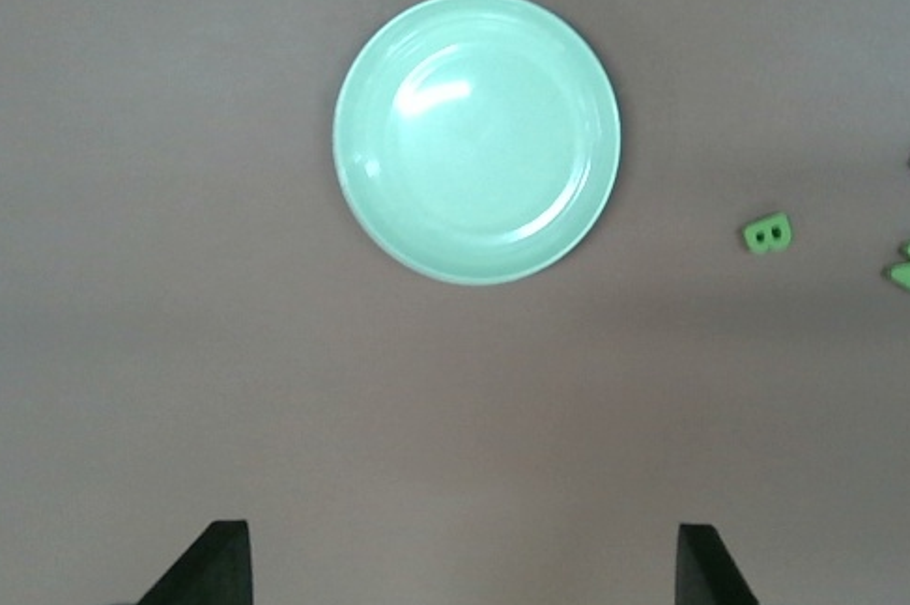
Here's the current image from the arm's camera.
gap fingertips the green plate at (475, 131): 398 mm
